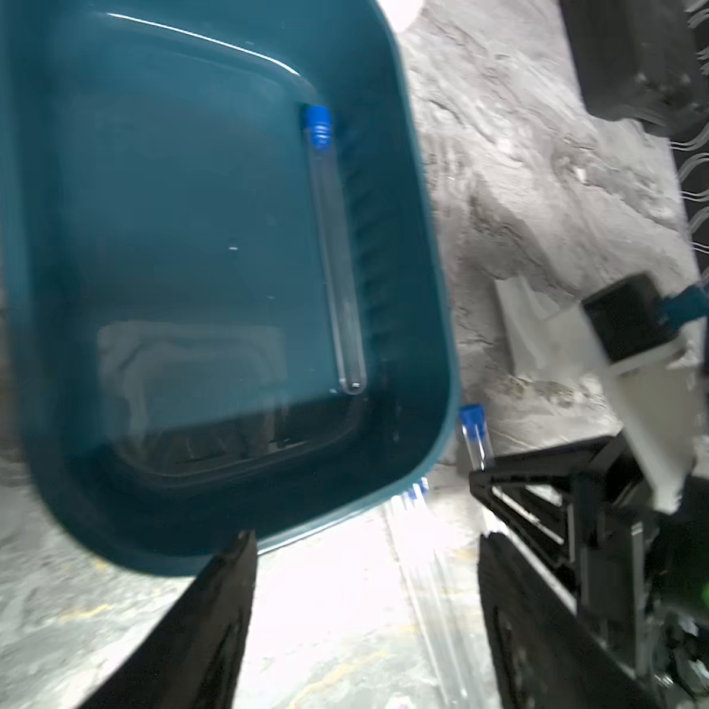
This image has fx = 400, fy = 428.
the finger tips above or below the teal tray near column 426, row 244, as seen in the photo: below
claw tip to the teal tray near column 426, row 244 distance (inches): 6
